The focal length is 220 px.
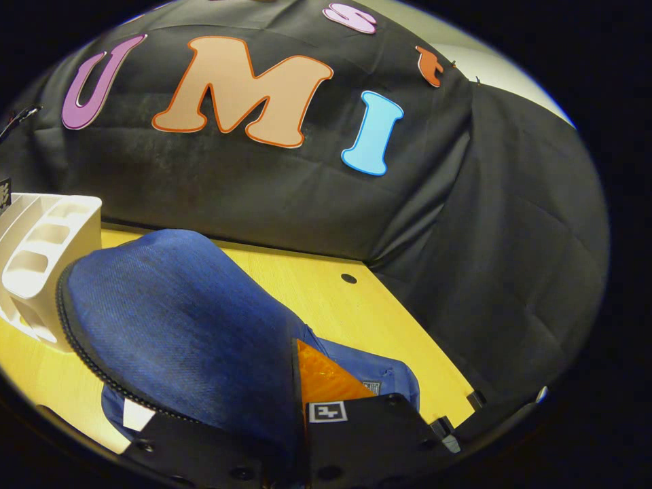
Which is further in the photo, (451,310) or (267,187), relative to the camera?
(451,310)

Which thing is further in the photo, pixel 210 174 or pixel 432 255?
pixel 432 255

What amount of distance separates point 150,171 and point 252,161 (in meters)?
0.256

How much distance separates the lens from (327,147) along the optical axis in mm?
534

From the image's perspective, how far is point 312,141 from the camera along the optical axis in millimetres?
508

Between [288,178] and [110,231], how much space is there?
20.55 inches

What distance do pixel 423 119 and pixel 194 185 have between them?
2.504 ft

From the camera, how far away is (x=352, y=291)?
620 mm

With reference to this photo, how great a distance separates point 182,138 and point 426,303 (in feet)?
3.757

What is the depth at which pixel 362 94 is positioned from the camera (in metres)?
0.476

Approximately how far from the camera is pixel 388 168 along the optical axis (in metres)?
0.649

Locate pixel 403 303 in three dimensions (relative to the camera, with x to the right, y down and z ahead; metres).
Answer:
(0.396, 0.325, 1.023)

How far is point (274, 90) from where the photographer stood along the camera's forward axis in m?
0.373

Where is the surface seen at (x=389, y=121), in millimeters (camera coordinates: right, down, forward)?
(213, -424, 558)

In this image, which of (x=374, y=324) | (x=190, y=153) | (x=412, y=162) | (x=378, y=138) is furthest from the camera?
(x=412, y=162)

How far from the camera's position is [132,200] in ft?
1.234

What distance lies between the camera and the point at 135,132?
0.934ft
